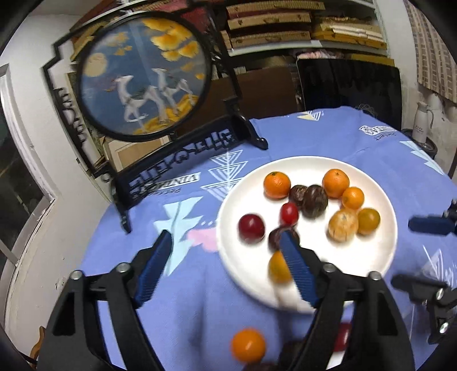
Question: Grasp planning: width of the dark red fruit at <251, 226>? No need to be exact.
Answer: 0.03 m

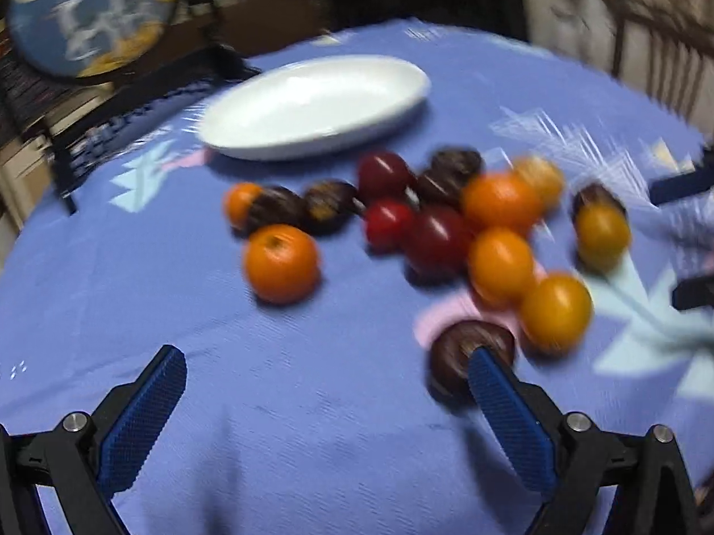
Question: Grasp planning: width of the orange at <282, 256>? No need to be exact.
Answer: 0.04 m

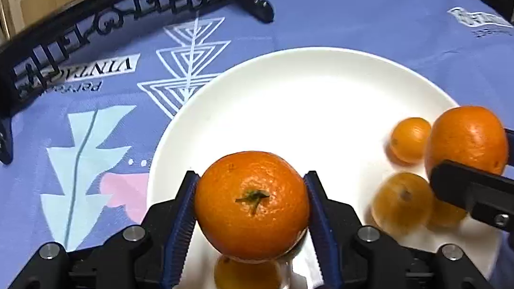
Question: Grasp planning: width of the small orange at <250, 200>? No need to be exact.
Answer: 0.04 m

